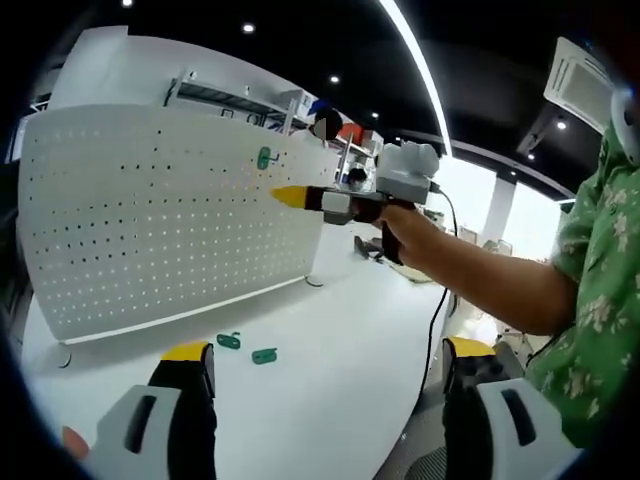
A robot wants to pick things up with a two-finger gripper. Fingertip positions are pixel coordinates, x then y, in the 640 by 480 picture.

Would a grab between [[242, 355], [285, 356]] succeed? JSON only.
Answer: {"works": true}

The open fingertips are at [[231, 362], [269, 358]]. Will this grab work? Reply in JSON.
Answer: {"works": false, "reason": "finger_hits_object"}

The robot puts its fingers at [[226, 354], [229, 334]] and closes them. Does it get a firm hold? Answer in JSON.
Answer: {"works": true}

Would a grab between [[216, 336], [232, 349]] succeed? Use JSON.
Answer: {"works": false, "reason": "slips"}

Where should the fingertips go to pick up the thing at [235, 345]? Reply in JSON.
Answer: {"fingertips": [[224, 353], [232, 334]]}

